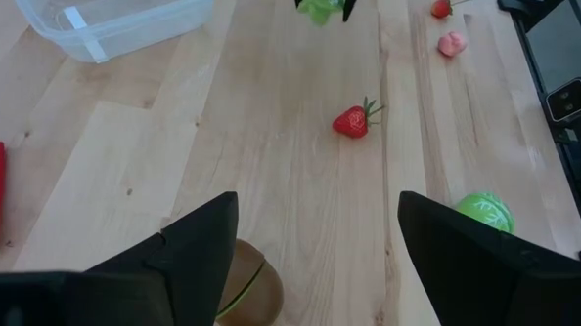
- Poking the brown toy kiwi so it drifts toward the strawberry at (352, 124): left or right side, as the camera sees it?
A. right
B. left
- B
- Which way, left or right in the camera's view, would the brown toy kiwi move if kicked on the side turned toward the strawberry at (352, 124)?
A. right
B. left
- B
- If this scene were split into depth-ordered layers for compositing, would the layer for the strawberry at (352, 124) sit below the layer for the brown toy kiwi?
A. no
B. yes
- B
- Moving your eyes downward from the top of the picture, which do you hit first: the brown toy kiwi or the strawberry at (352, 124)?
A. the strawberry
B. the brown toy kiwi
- A
